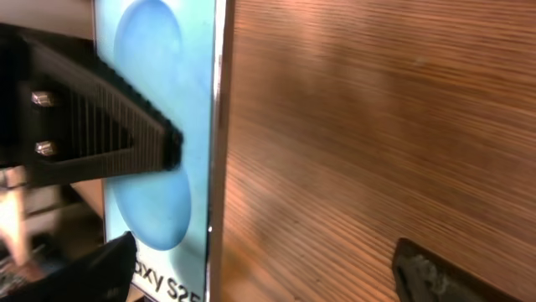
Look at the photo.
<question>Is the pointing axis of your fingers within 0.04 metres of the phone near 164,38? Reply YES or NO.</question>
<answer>NO</answer>
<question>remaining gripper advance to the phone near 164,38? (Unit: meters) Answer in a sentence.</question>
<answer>It's 0.021 metres.</answer>
